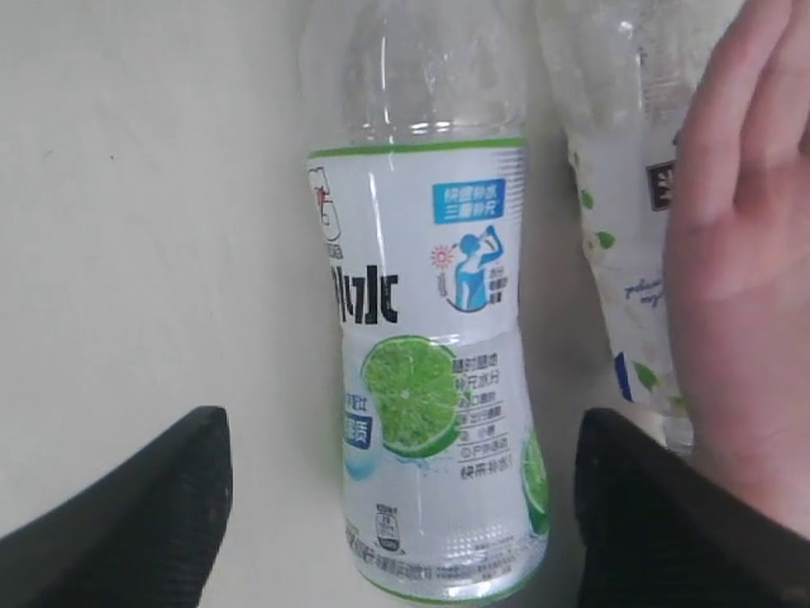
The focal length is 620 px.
[request] Give the vertical distance between the gripper's pointing direction and the slim white-and-blue-labelled bottle at pixel 414,95 in the hand-mounted camera view. Give it in millimetres.
[reply] up 61 mm
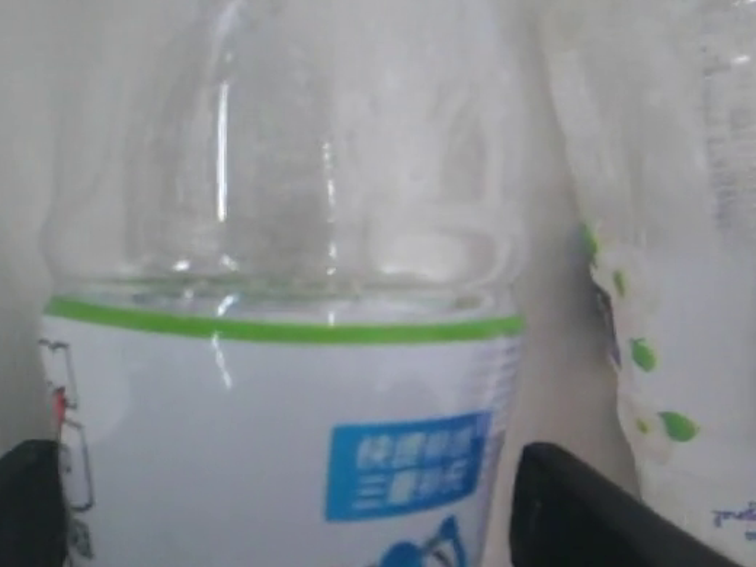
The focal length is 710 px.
[request] Give the vertical distance between the gripper's pointing direction and the slim white-and-blue-labelled bottle at pixel 314,431 in the hand-mounted camera view. Give it in millimetres.
[reply] up 30 mm
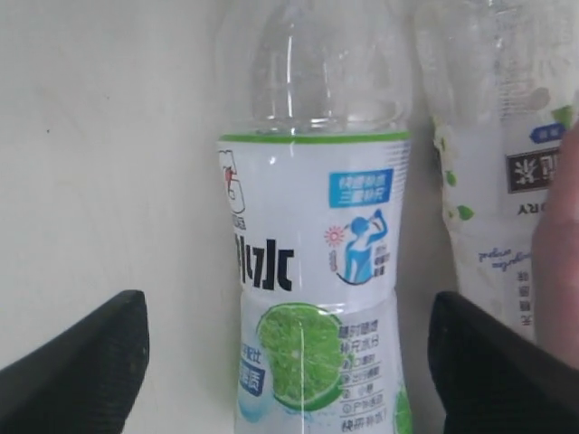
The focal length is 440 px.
[request] Give the vertical distance between the gripper's pointing direction and the slim white-and-blue-labelled bottle at pixel 314,71 in the hand-mounted camera view. Give it in millimetres.
[reply] up 63 mm
